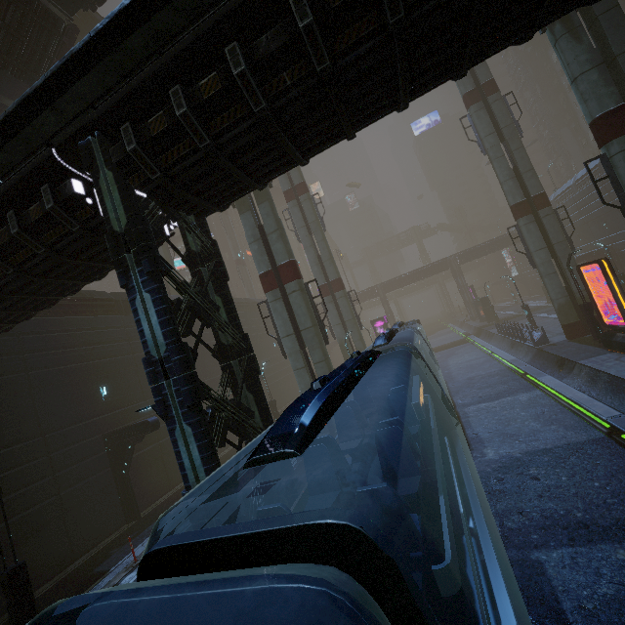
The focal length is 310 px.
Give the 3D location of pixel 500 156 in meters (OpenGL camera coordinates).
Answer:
(13.43, 11.13, -22.33)

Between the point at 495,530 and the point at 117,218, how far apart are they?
42.8ft

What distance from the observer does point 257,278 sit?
65.7 meters

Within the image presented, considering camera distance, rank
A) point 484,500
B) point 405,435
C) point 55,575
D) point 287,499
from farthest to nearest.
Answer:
point 55,575 > point 484,500 > point 287,499 > point 405,435

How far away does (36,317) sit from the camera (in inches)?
651

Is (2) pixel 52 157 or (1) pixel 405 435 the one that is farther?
(2) pixel 52 157

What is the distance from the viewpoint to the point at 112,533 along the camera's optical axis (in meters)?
16.2

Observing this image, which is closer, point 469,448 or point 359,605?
point 359,605

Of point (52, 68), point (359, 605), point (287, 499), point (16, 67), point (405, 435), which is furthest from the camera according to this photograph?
point (16, 67)

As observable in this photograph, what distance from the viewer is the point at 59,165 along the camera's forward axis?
702 cm

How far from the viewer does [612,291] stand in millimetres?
15195

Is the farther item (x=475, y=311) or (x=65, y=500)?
(x=475, y=311)

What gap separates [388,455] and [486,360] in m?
28.6

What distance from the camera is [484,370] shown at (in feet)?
84.6

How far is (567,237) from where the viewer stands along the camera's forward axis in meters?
21.4

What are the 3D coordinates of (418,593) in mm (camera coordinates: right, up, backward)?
(609, -1614, -1796)

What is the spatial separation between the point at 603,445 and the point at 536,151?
3564 inches

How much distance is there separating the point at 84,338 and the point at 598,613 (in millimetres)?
22995

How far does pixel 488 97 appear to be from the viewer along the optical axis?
73.7 ft

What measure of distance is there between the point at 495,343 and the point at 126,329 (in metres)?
34.5

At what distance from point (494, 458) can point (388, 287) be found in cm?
4750

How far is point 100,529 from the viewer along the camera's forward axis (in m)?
15.8

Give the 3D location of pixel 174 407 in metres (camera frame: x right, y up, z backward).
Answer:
(-2.97, -2.05, -6.71)
